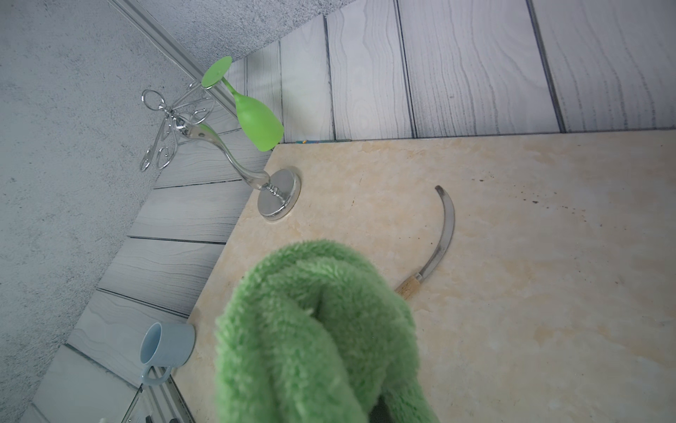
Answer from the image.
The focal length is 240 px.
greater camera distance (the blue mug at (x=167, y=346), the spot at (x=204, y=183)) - The spot at (x=204, y=183).
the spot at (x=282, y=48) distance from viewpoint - 46.0cm.
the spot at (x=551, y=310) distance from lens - 28.5cm.
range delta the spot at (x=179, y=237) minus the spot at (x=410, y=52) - 29.6cm.
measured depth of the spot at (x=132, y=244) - 58.7cm.
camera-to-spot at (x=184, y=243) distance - 67.1cm.
